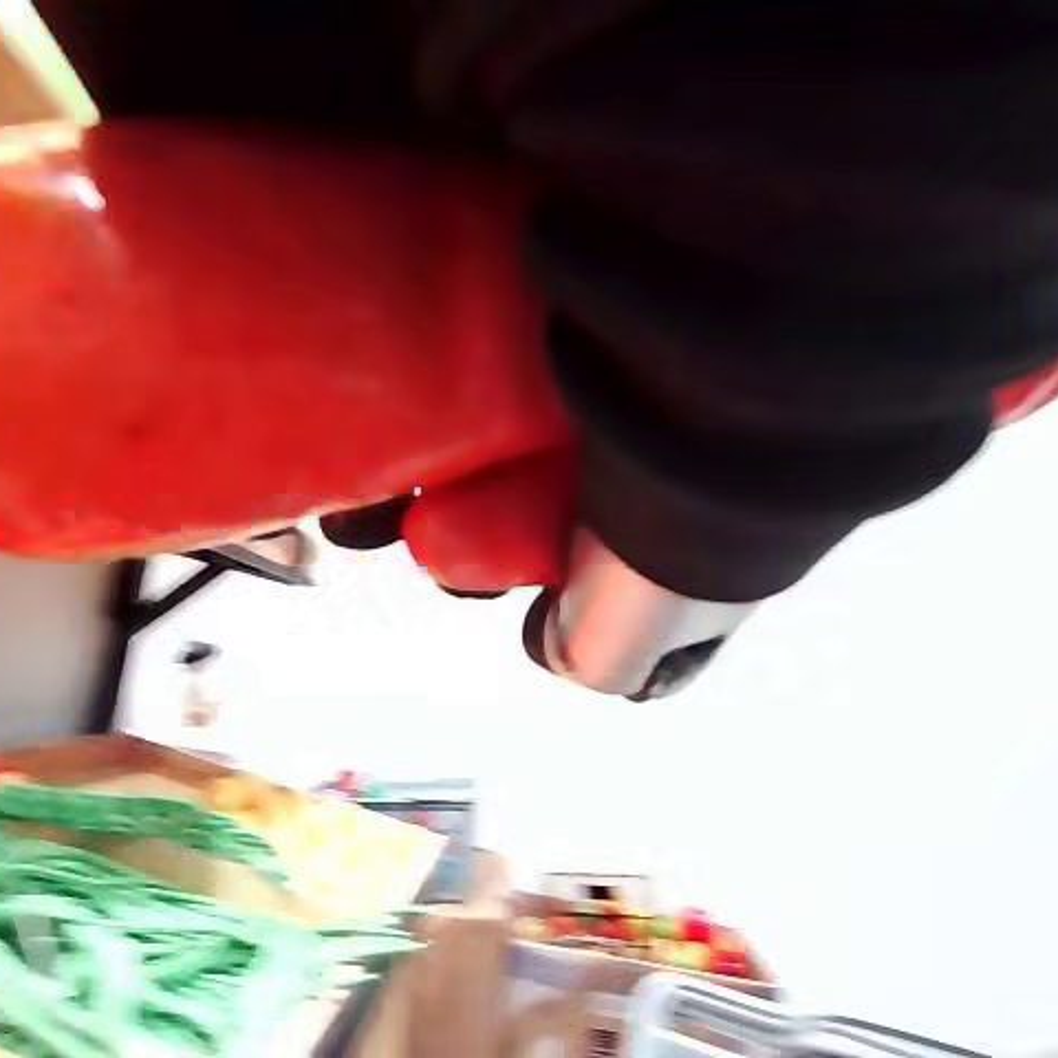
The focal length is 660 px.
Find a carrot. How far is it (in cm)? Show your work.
Pixel: (164, 333)
Edge pixels: (165, 549), (198, 128)
Size in pixels = √((198 − 165)² + (549 − 128)²) = 422 px
Real size ≈ 4.8 cm
Distance from the camera = focal length × real size ÷ size in pixels = 660 × 4.8 ÷ 422 = 7.5 cm
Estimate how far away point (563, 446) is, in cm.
9.2
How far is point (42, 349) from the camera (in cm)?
6.8
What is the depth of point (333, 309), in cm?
7.2
